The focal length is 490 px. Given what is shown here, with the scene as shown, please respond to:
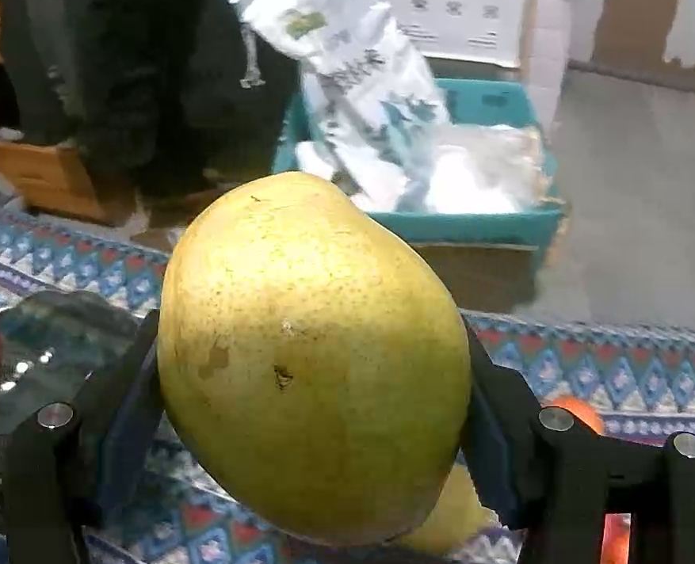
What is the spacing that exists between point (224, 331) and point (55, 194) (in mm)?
1052

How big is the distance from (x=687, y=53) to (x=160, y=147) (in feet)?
5.530

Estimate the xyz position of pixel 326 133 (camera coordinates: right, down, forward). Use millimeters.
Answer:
(-24, -181, 578)

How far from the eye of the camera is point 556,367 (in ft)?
1.266

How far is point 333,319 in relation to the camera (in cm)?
8.3

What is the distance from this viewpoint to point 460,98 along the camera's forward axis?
0.682m

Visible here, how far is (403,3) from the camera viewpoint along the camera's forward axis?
626mm

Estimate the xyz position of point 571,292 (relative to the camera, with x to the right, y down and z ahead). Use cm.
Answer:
(43.8, 3.5, 88.9)

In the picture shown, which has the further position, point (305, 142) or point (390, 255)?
point (305, 142)

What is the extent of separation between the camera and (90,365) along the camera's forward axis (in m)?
0.404

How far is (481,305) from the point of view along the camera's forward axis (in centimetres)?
67.1

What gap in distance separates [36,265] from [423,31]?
0.620 metres

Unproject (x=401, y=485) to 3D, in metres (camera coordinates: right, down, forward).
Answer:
(0.011, 0.040, 0.088)

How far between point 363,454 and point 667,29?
177.1cm

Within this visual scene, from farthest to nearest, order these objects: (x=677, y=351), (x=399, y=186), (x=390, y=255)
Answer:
(x=399, y=186)
(x=677, y=351)
(x=390, y=255)

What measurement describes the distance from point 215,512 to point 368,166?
1.394 ft

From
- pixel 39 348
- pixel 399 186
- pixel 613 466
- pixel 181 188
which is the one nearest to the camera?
pixel 613 466

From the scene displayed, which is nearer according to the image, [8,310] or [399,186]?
[8,310]

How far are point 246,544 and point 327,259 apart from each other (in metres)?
0.299

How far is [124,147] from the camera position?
0.614 m

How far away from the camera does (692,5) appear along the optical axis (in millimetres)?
1120

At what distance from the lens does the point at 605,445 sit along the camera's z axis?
7.6cm

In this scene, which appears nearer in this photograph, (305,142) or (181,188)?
(305,142)
